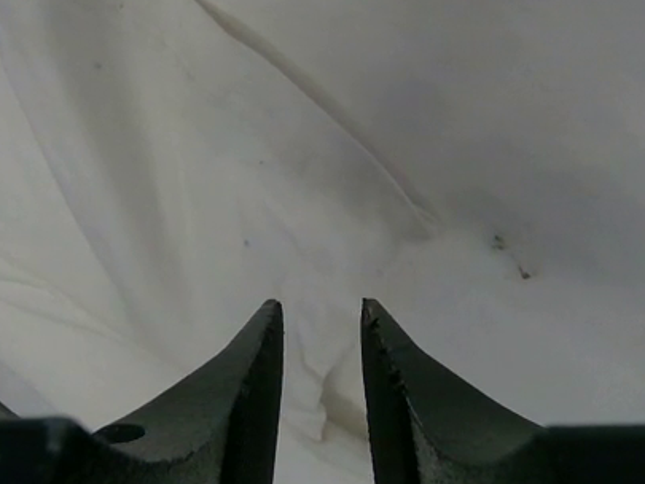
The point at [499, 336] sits 0.177 meters from the camera.
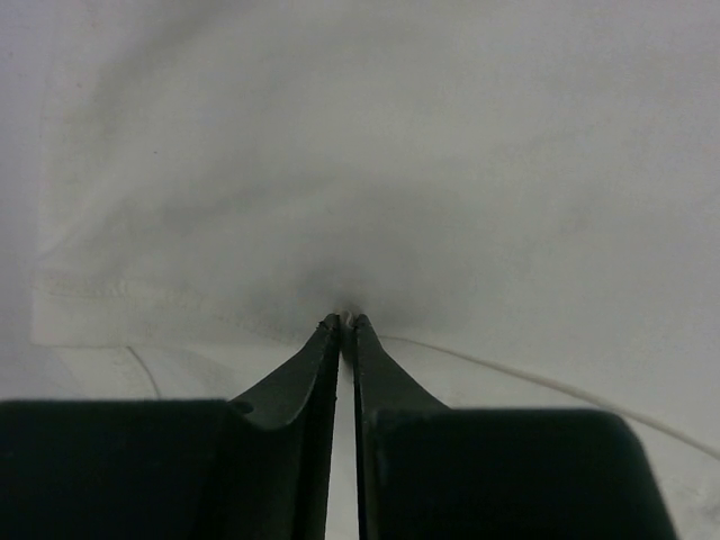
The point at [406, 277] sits 0.141 meters from the camera.
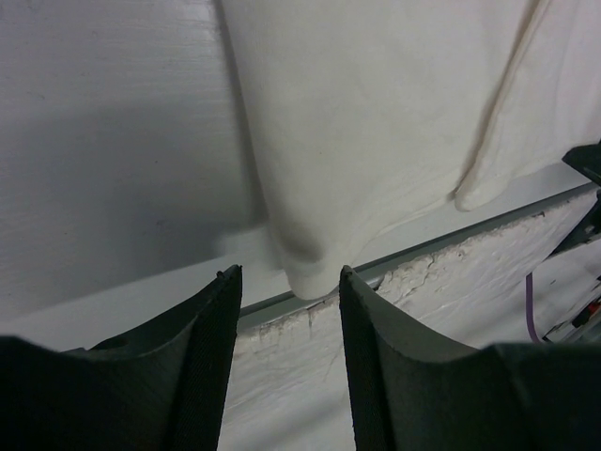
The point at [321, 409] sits 0.376 meters from the camera.
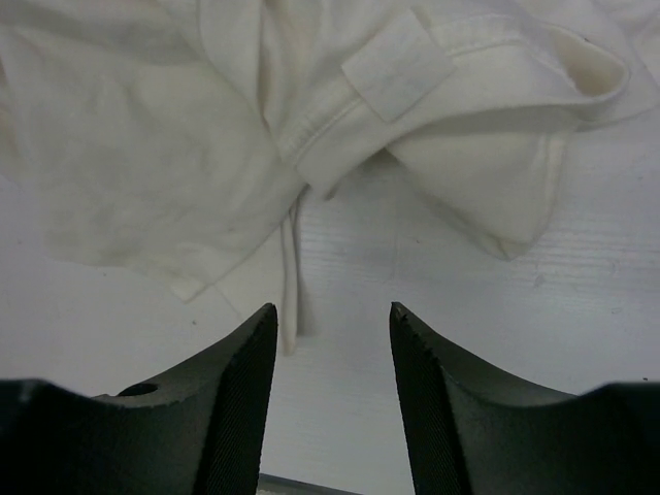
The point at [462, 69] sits 0.135 meters from the camera.
